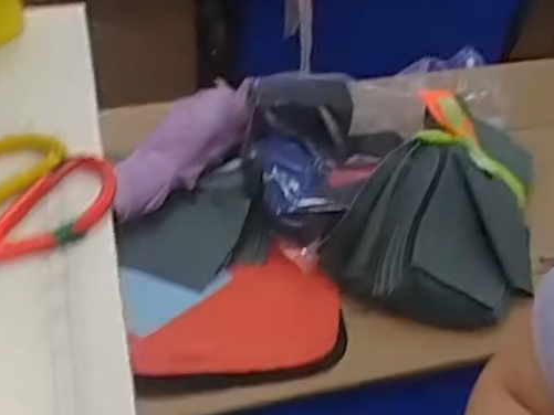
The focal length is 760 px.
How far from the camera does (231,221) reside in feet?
2.521

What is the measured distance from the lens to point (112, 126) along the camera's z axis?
2.909 ft

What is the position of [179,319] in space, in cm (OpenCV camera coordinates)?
(-8.9, 10.3, 70.4)

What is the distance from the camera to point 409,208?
726mm

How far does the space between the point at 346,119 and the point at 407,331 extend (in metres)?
0.281

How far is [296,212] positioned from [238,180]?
4.44 inches

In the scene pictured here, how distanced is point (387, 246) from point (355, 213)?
0.047 m

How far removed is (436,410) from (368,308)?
11.0cm

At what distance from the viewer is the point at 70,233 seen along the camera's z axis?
453mm

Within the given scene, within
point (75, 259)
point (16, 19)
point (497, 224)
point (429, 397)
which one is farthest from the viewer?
point (497, 224)

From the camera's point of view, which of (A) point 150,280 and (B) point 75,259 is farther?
(A) point 150,280

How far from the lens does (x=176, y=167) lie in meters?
0.801

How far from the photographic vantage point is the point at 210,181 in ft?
2.741

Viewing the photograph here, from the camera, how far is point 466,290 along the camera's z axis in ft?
2.344

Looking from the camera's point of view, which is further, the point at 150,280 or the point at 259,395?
the point at 150,280

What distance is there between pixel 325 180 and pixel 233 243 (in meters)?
0.115

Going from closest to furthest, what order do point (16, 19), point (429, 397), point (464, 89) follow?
point (16, 19) < point (429, 397) < point (464, 89)

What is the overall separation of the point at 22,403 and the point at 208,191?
1.468 feet

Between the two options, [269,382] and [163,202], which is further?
[163,202]

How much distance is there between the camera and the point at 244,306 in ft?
2.351

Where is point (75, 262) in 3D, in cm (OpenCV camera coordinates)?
(-11.5, 3.1, 44.1)

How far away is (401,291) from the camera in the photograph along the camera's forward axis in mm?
718

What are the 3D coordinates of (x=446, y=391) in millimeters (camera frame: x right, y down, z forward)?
(151, 164, 673)
